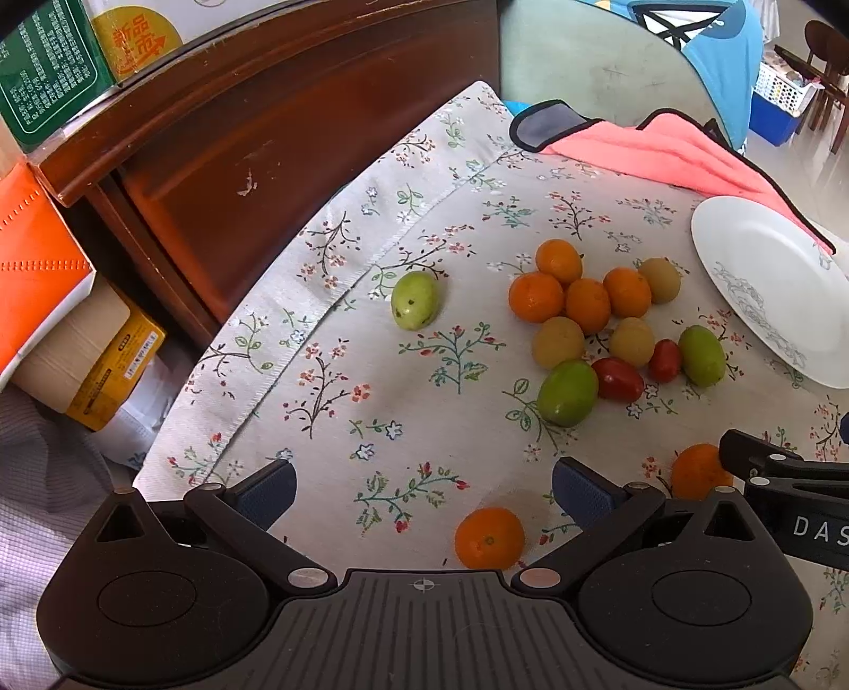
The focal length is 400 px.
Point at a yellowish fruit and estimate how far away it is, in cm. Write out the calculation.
Pixel: (558, 341)
Endpoints: (548, 319), (564, 361)
Span in pixels = √((564 − 548)² + (361 − 319)²) = 45 px
True span ≈ 2.4 cm
Depth = focal length × true span / span in pixels = 400 × 2.4 / 45 = 21.3 cm
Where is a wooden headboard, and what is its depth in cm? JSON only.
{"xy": [205, 166], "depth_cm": 17.7}
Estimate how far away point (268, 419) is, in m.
0.22
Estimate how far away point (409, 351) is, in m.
0.23
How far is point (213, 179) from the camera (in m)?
0.19
